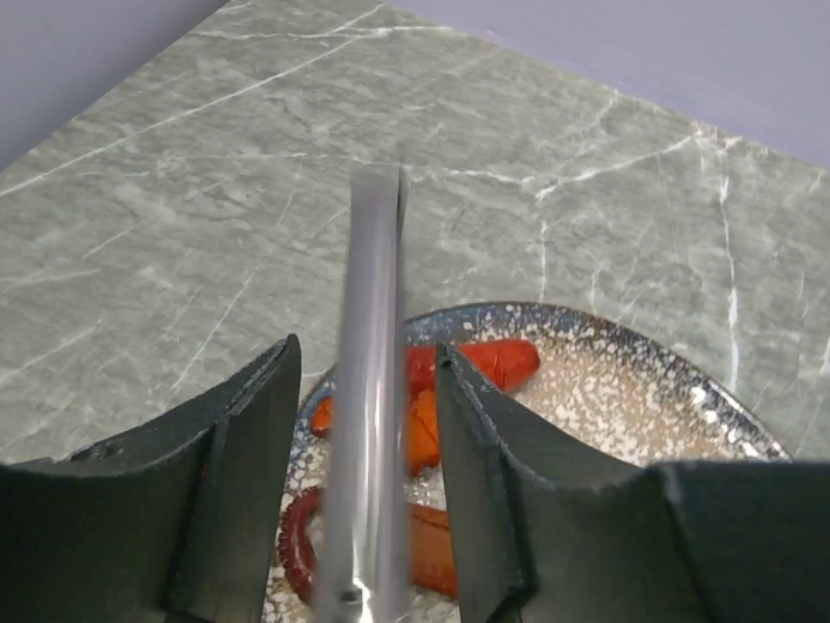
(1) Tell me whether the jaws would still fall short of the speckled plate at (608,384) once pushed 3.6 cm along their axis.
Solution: yep
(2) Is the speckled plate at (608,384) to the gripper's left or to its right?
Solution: right
